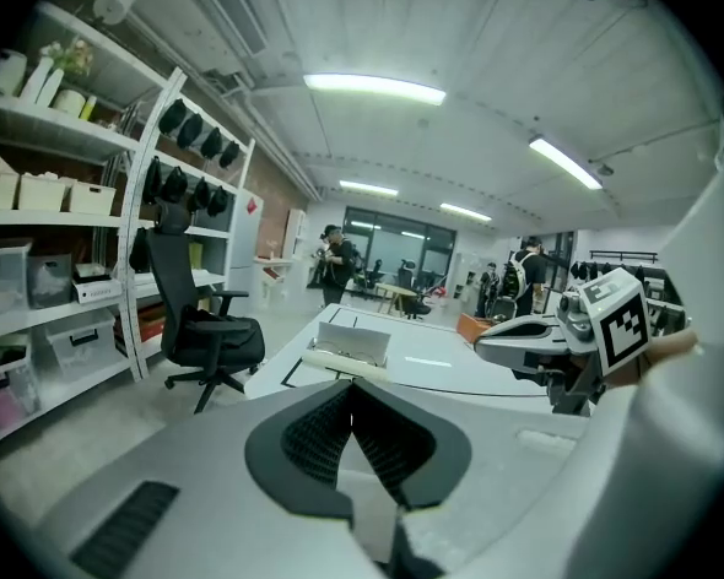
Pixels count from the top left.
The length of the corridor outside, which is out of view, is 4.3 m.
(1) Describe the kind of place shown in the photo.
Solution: an indoor workshop or lab
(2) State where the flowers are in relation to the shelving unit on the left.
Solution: on the top shelf
(3) How far from the camera would you say pixel [306, 122] is? Report lengths in meters. Use a full sentence.
Solution: Pixel [306, 122] appears at a camera distance of 2.07 meters.
(4) Need the closer of pixel [474, 243] and the case @ [351, 342] to the camera. Use a full sentence.
Solution: Between pixel [474, 243] and the case @ [351, 342], the one more in the foreground is the case @ [351, 342].
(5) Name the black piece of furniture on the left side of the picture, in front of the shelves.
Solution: office chair
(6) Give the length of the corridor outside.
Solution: 4.3 m
